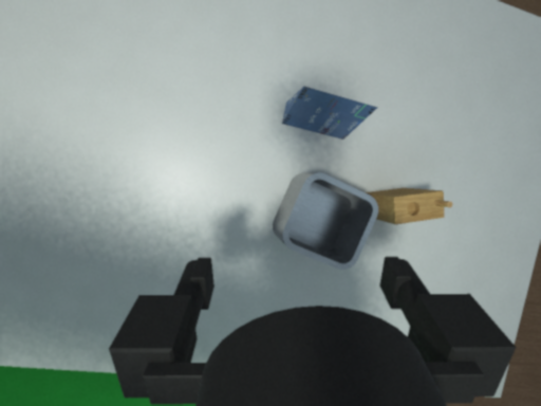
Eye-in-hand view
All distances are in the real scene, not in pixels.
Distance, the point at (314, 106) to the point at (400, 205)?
144 mm
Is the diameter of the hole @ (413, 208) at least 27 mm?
No
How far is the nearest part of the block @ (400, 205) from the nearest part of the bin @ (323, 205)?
11 mm
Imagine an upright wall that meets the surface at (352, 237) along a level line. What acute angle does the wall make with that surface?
0 deg
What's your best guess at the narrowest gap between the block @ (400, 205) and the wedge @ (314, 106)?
74 mm
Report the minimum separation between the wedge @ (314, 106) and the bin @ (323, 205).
52 mm
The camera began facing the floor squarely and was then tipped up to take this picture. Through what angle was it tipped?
12 deg
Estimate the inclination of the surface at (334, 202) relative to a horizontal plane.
0 deg
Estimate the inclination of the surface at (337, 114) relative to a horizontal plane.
70 deg
